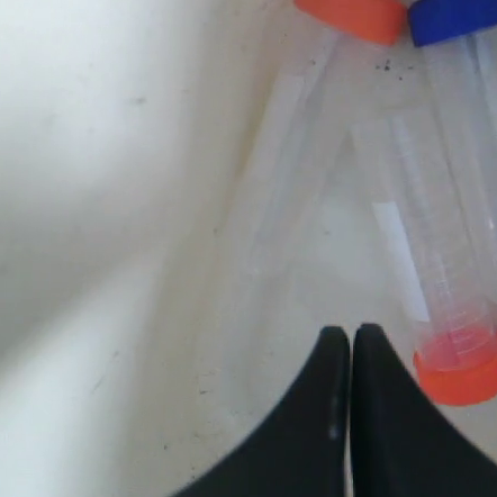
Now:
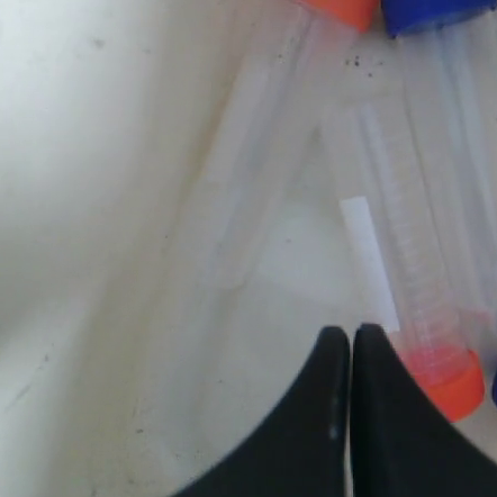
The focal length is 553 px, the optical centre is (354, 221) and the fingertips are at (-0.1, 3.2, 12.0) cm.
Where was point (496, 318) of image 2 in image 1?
out of view
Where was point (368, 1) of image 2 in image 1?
[393, 20]
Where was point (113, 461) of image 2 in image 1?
[180, 419]
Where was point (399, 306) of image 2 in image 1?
[429, 300]
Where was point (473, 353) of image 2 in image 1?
out of view
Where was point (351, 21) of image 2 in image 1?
[376, 39]
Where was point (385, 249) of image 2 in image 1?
[415, 249]
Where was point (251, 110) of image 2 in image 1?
[287, 118]
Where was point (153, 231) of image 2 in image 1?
[203, 227]
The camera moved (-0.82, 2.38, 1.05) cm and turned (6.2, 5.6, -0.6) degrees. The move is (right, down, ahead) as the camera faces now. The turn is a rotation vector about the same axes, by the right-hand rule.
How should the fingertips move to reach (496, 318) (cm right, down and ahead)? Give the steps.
Same point in image 1: out of view, so can't triangulate
Estimated depth ~ 19.8 cm
Right of the camera = (x - centre x) * depth / focal length = (496 - 354) * 19.8 / 553 = 5.1 cm
Down from the camera = (y - centre y) * depth / focal length = (318 - 221) * 19.8 / 553 = 3.5 cm
Offset = (right, down, depth) - fingertips = (5.1, 3.5, 19.8) - (-0.1, 3.2, 12.0) = (5.2, 0.3, 7.8) cm
Between the fingers? no
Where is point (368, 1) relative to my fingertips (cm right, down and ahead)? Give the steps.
Same point in image 1: (393, 20)
Lens distortion: small
Without the rotation = (393, 20) rotated by (-6.2, -5.6, 0.6) degrees = (340, 86)
Parallax in y = 86 - 1 = 85 px
Pixels from centre = 86 - 221 = -135 px
Depth = (focal length * move down - pixels from centre * move ahead) / parallax = (553 * 2.38 - (-135) * 1.05) / 85 = (1316.14 - (-141.75)) / 85 = 1457.89 / 85 = 17.2 cm
Right of the camera = (x - centre x) * depth / focal length = (368 - 354) * 17.2 / 553 = 0.4 cm
Down from the camera = (y - centre y) * depth / focal length = (1 - 221) * 17.2 / 553 = -6.8 cm
Offset = (right, down, depth) - fingertips = (0.4, -6.8, 17.2) - (-0.1, 3.2, 12.0) = (0.5, -10.0, 5.2) cm
Between the fingers? no
